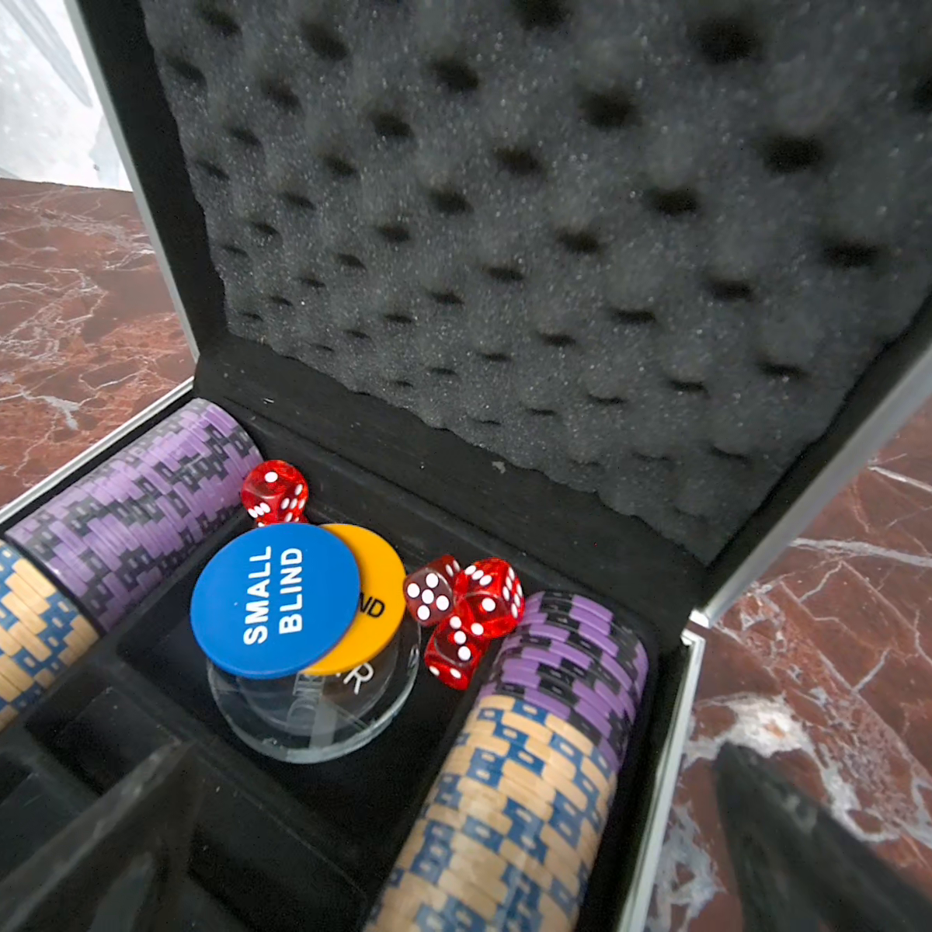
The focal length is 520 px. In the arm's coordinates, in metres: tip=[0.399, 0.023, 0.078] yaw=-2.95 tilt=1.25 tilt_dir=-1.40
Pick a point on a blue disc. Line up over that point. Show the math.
Blue disc: at (277, 587)
Going straight down, the gripper lands at: (443, 813)
Error right in the image ≈ -0.050 m
Error up in the image ≈ 0.056 m
Image right, in the arm's axes = (cos(yaw), sin(yaw)) = (cos(-2.95), sin(-2.95)) = (-0.982, -0.190)
Image up, in the arm's axes = (-sin(yaw), cos(yaw)) = (0.190, -0.982)
Move = error right × image right + error up × image up = -0.050 × (-0.982, -0.190) + 0.056 × (0.190, -0.982) = (0.060, -0.045) m
Target = tip + move = (0.399, 0.023) + (0.060, -0.045) = (0.459, -0.022) m
Length of the move = √(0.060² + (-0.045)²) = 0.075 m
Lined up already (within 0.02 m)? 0.075 ≥ 0.02, so no
